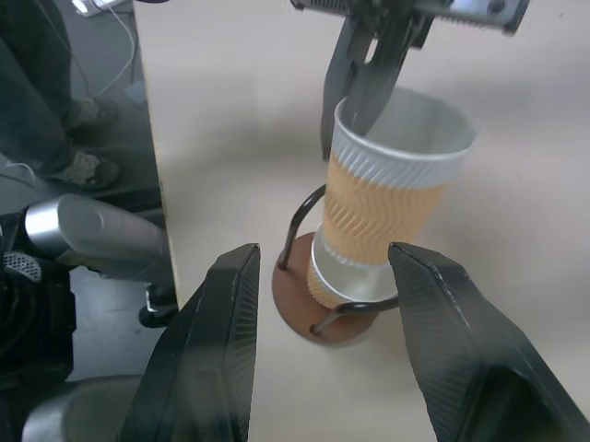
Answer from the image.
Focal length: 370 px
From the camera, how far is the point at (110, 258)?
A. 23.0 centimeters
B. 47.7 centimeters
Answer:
B. 47.7 centimeters
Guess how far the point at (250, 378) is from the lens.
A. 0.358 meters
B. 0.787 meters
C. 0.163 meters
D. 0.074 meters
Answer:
D. 0.074 meters
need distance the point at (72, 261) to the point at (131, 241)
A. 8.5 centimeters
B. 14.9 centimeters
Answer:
A. 8.5 centimeters
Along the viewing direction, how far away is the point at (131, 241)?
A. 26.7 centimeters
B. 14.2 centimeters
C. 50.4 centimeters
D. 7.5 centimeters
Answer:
C. 50.4 centimeters
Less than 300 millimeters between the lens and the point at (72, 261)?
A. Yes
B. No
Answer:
B. No
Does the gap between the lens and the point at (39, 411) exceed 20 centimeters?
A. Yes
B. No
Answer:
A. Yes
